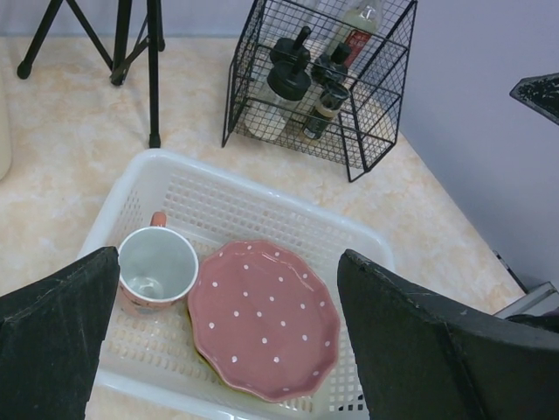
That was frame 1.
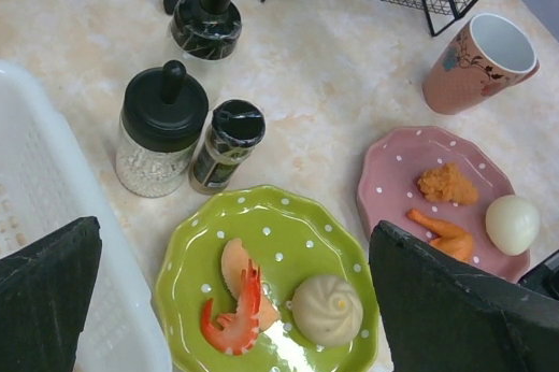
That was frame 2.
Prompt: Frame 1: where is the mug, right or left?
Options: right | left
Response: left

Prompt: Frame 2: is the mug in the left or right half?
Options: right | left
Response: right

